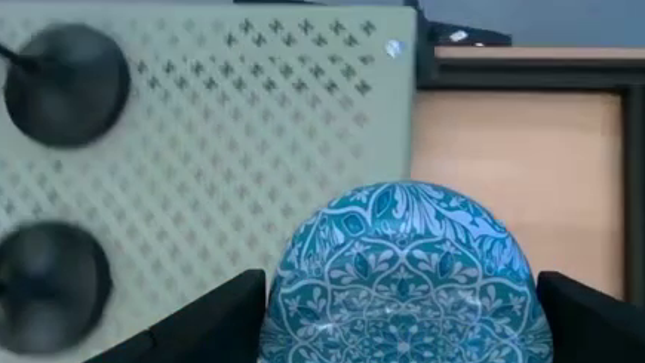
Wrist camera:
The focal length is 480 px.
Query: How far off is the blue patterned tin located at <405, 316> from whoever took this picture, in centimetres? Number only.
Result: 9.0
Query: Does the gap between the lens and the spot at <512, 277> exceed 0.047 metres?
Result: yes
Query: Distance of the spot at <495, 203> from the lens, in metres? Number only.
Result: 0.346
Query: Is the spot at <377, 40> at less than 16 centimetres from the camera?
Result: no
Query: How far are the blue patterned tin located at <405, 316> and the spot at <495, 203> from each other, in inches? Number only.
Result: 11.0
